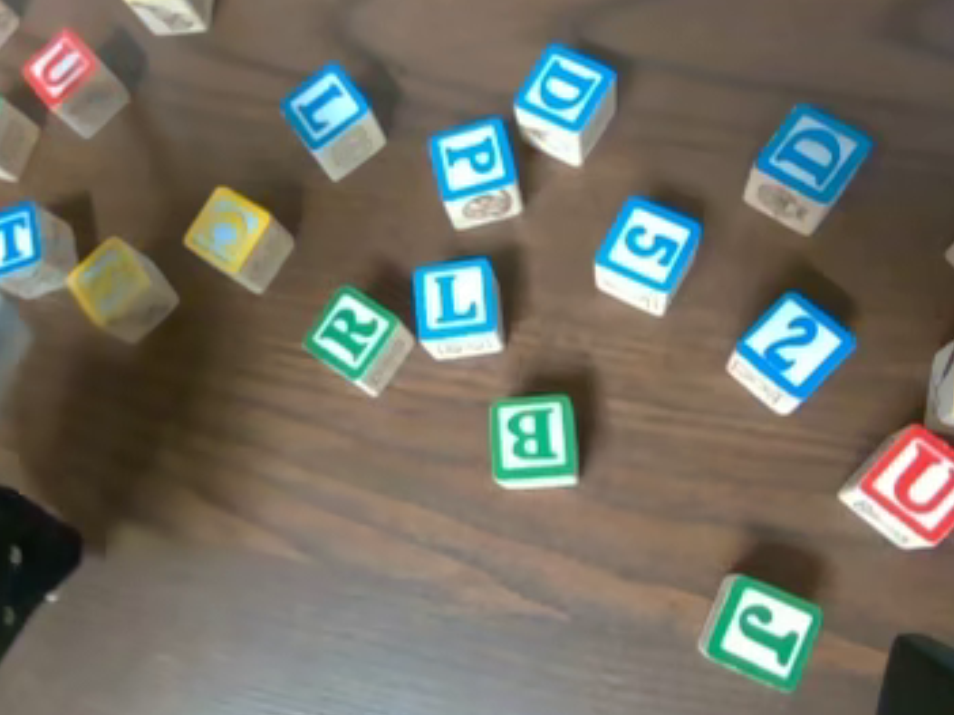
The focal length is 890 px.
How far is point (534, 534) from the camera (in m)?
0.347
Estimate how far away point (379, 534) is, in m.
0.361
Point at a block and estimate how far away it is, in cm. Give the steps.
Location: (811, 159)
Opposite edges: (770, 145), (840, 192)
Size in pixels = √((840 − 770)² + (192 − 145)²) = 84 px
Real size ≈ 3.0 cm
Depth = focal length × real size ÷ size in pixels = 890 × 3.0 ÷ 84 = 31.8 cm
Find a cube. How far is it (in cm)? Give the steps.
Location: (795, 349)
Opposite edges: (753, 392), (825, 314)
Size in pixels = √((825 − 753)² + (392 − 314)²) = 106 px
Real size ≈ 3.6 cm
Depth = focal length × real size ÷ size in pixels = 890 × 3.6 ÷ 106 = 30.2 cm
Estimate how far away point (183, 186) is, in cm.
41.2
